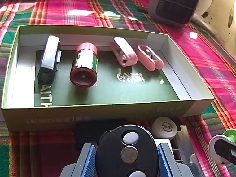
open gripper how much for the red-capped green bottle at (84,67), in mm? About 28 mm, judging by the image.
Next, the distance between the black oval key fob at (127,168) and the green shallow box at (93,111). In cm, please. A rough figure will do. Estimated: 7 cm.
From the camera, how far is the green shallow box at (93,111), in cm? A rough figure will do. Roughly 17 cm.
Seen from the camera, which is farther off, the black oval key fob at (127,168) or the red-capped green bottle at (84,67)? The red-capped green bottle sits farther back.
